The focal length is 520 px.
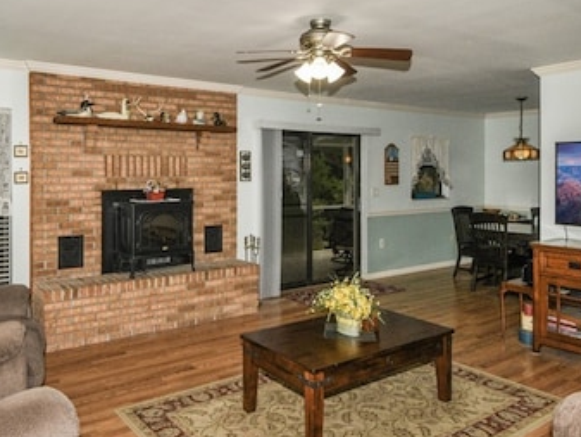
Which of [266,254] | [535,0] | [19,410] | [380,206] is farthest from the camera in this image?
[380,206]

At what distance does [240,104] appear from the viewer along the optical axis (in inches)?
222

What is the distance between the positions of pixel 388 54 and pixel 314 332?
1674 millimetres

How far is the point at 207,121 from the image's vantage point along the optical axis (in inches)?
208

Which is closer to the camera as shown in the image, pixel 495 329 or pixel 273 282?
pixel 495 329

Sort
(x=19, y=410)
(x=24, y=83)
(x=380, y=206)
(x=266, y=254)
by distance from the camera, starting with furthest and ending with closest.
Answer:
(x=380, y=206)
(x=266, y=254)
(x=24, y=83)
(x=19, y=410)

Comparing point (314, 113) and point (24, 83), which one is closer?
point (24, 83)

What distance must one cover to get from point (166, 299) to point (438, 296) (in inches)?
124

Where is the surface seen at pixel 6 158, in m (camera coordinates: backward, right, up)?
(-4.17, -2.40, 0.51)

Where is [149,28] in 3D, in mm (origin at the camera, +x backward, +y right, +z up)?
(-3254, -929, 1242)

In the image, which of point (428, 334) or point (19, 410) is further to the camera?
point (428, 334)

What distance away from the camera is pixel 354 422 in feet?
10.2

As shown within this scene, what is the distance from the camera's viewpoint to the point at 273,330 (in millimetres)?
3242

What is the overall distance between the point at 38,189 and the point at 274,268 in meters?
2.75

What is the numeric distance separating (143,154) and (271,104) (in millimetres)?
1691

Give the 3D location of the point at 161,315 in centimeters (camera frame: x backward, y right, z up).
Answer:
(-470, -118, -86)

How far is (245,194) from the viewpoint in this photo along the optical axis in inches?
228

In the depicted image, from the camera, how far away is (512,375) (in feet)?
12.8

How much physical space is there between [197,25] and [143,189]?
2.14 meters

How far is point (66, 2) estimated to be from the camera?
271 centimetres

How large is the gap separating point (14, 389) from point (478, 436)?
2451 millimetres

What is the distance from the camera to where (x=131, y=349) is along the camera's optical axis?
4.19m

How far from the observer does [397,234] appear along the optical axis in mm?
7364
